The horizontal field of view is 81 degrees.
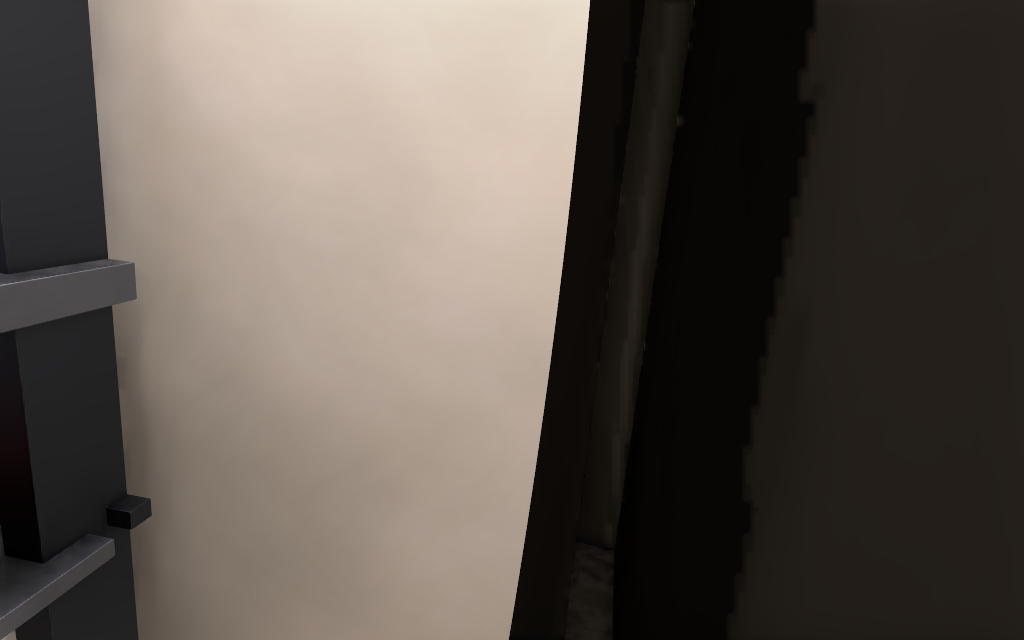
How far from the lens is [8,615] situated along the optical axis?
0.69 m

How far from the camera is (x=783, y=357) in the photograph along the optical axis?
0.33m

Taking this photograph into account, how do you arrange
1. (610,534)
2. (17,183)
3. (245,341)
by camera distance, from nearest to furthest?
1. (17,183)
2. (245,341)
3. (610,534)

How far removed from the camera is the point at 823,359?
269 mm

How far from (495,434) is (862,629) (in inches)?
26.66

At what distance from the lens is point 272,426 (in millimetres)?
926

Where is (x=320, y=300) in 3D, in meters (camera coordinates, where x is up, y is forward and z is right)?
(0.028, 0.863, -0.275)

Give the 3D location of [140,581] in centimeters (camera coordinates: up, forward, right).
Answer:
(-45.6, 104.6, -64.7)

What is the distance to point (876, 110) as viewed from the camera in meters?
0.25

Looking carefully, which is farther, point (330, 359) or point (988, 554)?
point (330, 359)

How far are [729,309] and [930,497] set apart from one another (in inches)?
12.85

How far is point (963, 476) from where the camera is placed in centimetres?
15.9

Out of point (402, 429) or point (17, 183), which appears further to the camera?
point (402, 429)

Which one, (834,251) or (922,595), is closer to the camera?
(922,595)

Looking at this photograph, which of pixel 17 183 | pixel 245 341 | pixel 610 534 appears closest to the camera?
pixel 17 183

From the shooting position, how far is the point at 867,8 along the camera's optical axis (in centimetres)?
27.1

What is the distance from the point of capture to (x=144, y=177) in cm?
86.8

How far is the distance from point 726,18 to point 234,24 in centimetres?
63.1

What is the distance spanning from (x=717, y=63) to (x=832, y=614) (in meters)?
0.70

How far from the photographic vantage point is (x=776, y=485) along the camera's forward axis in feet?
1.03

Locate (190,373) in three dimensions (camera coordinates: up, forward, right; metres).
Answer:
(-0.083, 0.931, -0.498)

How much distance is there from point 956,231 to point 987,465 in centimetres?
6.9

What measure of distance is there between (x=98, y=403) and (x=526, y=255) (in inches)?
24.60
